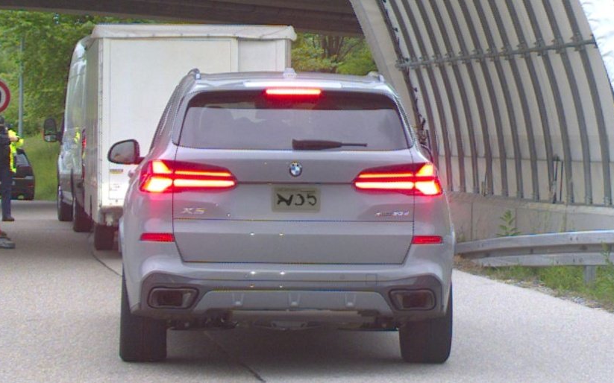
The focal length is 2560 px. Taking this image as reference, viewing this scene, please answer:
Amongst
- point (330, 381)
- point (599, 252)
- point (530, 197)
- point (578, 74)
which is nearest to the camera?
point (330, 381)

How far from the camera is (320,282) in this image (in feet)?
46.8

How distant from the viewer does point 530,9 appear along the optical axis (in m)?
30.0

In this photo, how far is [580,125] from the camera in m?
29.4

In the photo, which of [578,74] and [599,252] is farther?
[578,74]

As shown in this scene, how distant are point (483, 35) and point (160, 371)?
715 inches

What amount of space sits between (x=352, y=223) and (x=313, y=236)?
9.1 inches

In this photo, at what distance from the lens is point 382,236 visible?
14.4 m

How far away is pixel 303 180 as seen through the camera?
14320mm

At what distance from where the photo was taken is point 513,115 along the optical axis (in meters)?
32.3

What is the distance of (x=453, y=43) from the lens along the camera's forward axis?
1346 inches

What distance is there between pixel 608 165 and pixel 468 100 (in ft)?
20.9

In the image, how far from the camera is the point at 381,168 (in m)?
14.4

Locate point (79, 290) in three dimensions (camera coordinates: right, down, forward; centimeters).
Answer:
(-190, 82, 2145)

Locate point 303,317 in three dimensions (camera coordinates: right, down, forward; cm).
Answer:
(-2, 71, 1452)

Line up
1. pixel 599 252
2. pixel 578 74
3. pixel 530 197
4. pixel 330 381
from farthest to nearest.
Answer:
1. pixel 530 197
2. pixel 578 74
3. pixel 599 252
4. pixel 330 381

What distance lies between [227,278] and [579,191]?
1601 centimetres

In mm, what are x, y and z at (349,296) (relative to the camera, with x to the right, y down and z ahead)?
(236, 580, 14270)

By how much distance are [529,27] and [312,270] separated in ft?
53.3

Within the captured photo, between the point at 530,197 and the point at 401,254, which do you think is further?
the point at 530,197

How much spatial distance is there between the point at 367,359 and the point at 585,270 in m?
7.95

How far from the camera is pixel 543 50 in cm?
2958
